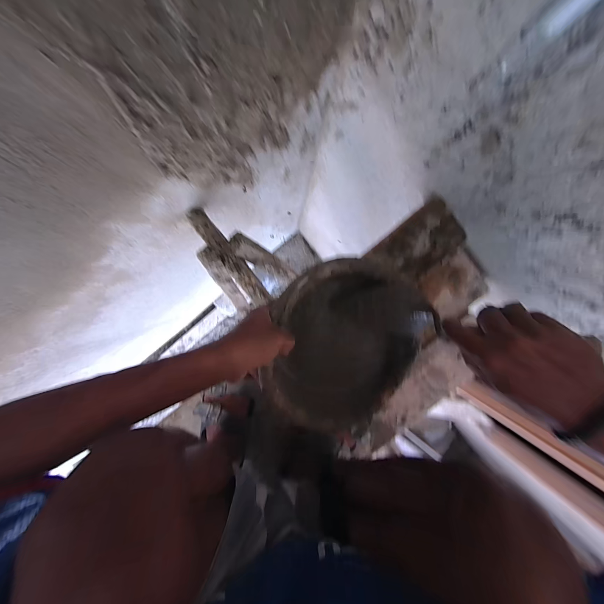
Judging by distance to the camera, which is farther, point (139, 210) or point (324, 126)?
point (324, 126)

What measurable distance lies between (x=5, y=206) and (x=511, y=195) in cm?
65.6

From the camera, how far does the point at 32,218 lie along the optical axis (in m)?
0.317

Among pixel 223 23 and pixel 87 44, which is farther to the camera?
pixel 223 23

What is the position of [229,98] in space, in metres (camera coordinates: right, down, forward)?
(-0.099, -0.279, 0.370)

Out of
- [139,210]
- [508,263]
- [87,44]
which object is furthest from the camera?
[508,263]

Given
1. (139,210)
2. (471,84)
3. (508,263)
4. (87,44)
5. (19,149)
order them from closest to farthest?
1. (87,44)
2. (19,149)
3. (471,84)
4. (139,210)
5. (508,263)

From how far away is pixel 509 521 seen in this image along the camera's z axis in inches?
8.34

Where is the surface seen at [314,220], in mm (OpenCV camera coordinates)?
(76, -475, 1585)

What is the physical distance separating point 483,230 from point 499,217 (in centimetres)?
4.8

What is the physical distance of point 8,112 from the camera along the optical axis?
216mm

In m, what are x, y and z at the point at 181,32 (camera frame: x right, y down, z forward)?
(-0.115, -0.257, 0.258)

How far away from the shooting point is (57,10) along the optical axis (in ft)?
0.604

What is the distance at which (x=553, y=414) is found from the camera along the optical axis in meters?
0.234

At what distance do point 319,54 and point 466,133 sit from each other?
265 mm

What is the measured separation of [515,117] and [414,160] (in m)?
0.204

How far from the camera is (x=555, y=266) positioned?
1.491 ft

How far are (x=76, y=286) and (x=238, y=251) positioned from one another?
0.314 metres

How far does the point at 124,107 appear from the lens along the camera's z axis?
0.920 ft

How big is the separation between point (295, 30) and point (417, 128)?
0.251m

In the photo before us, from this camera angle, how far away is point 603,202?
33.7 cm

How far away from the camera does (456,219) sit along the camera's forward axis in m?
0.552
